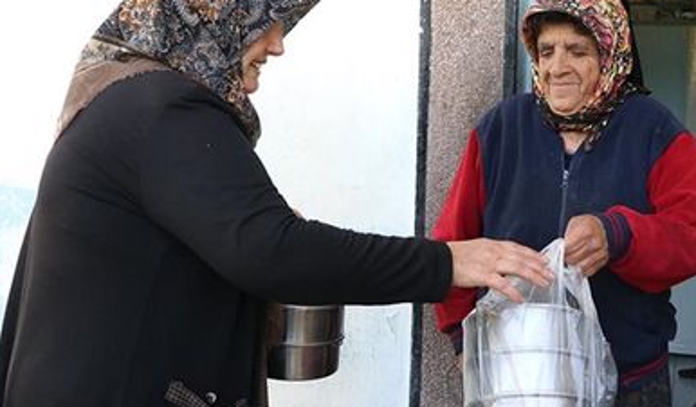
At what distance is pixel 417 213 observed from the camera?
8.71ft

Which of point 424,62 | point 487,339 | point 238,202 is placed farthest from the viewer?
point 424,62

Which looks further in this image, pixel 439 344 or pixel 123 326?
pixel 439 344

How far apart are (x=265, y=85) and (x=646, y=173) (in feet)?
3.63

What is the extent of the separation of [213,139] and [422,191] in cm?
112

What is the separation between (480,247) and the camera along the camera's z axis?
1740mm

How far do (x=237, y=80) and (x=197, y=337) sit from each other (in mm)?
437

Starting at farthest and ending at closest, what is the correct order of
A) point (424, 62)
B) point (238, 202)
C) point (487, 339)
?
point (424, 62)
point (487, 339)
point (238, 202)

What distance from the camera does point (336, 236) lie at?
1.63 metres

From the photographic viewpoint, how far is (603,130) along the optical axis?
2.11 m

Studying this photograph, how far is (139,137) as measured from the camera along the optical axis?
5.24 ft

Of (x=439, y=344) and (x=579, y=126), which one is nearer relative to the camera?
(x=579, y=126)

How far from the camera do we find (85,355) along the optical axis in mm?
1692

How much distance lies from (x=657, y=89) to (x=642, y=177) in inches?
167

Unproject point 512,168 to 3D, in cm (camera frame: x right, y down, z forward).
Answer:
(35, -7, 217)

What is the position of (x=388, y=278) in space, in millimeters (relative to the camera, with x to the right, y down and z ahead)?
(65, 120, 1648)

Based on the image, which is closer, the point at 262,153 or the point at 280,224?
the point at 280,224

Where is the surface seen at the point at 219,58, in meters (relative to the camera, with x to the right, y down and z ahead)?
(-0.21, -0.24, 1.68)

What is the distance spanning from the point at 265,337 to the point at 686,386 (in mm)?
3835

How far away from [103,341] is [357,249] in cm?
45

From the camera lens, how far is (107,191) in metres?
1.65

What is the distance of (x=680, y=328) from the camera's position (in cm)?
562

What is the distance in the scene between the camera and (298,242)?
5.21 feet
